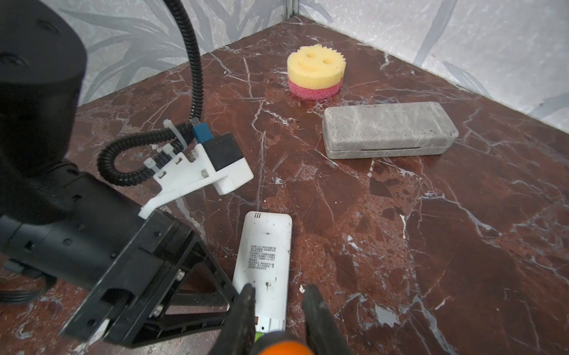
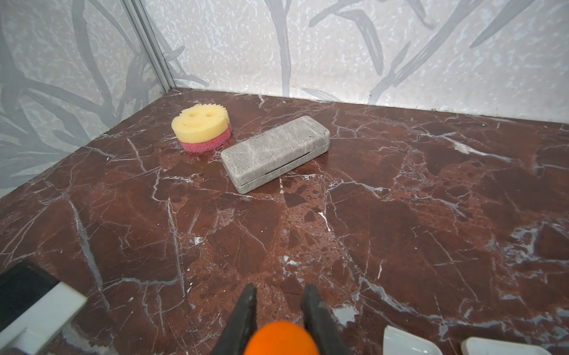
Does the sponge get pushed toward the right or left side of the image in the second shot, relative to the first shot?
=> Left
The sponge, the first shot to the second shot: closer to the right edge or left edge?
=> Left edge
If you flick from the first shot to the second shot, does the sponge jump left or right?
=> Left
